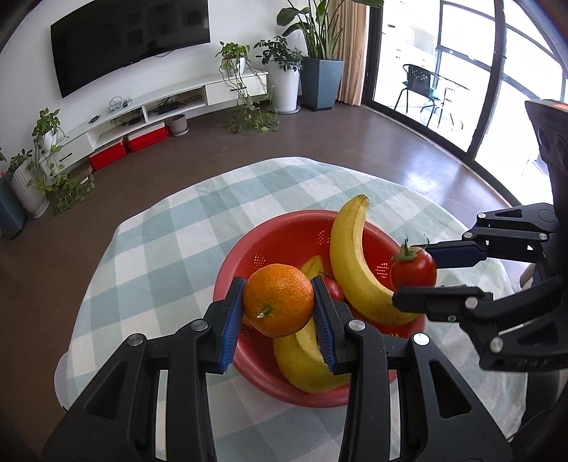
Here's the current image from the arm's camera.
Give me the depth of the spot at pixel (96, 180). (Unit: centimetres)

128.9 cm

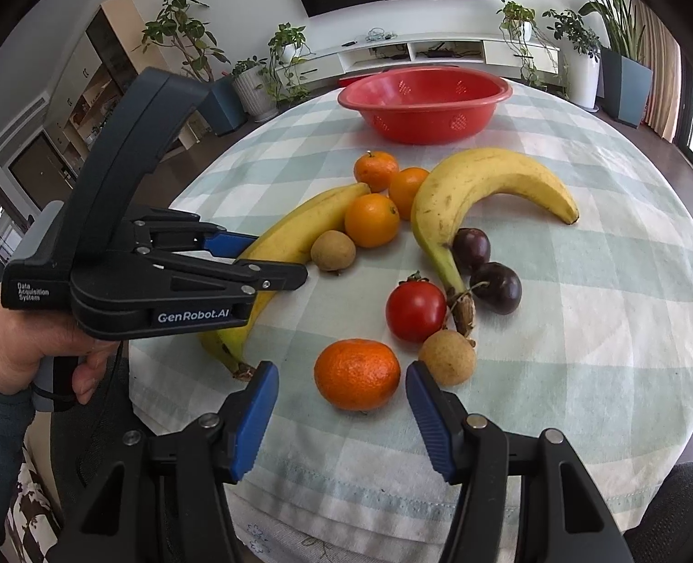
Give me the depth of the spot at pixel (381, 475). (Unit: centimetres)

10.4 cm

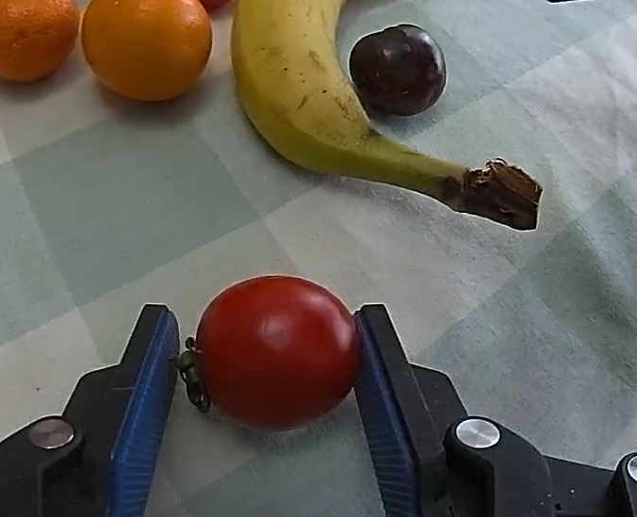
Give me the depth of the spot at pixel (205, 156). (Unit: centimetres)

16.9 cm

